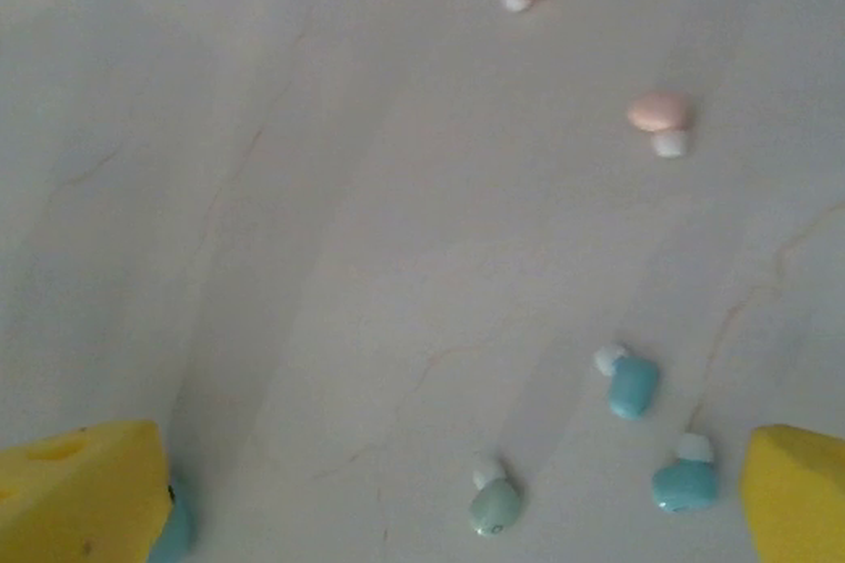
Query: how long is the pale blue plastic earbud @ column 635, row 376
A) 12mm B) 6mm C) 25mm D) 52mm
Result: C
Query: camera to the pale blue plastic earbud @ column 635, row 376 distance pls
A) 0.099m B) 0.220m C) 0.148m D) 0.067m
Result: B
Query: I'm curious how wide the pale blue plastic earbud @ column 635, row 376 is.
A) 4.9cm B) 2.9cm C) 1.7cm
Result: C
